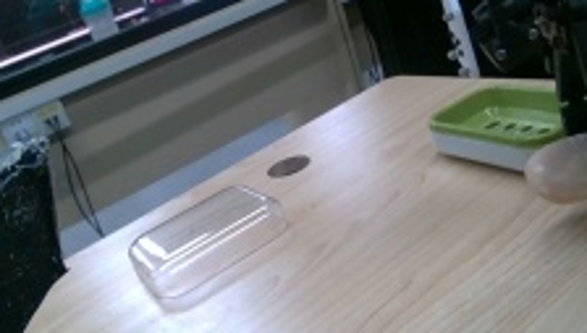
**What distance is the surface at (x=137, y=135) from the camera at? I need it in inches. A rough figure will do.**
54 inches.

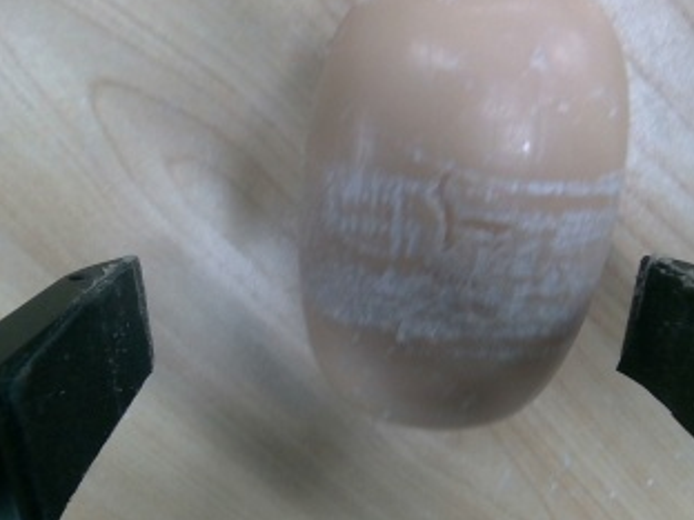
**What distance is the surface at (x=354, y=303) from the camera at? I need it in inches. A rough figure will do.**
3 inches.

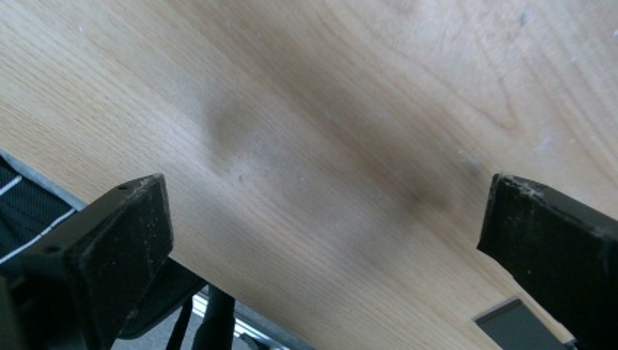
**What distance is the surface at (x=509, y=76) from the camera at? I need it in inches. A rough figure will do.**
4 inches.

